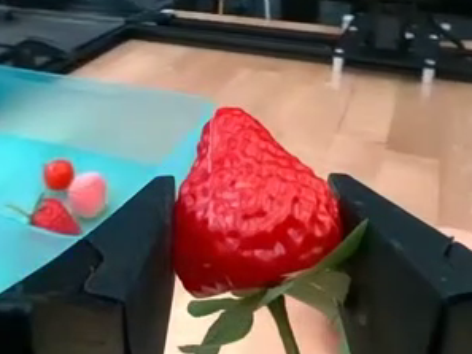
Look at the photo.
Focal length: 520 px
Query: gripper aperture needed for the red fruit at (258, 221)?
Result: Around 2.9 cm.
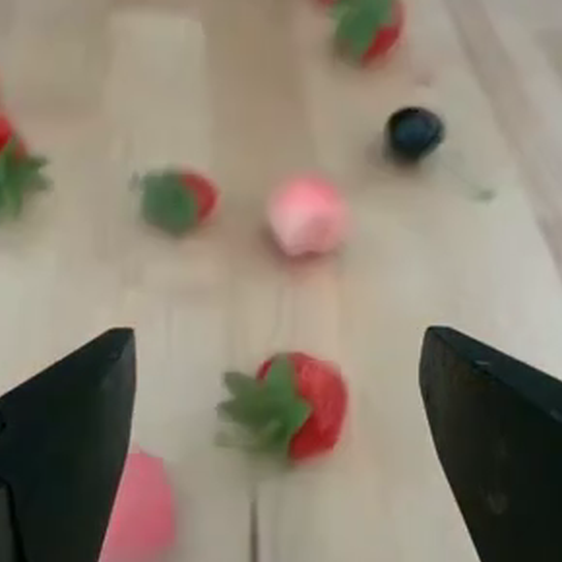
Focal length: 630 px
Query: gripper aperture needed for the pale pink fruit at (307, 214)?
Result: Around 2.9 cm.
